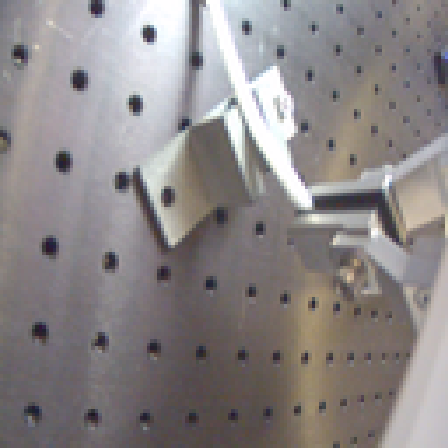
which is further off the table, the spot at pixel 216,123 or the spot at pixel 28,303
spot at pixel 216,123
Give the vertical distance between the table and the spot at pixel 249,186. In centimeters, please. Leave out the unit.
3.0
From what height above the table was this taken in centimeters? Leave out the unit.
14.1
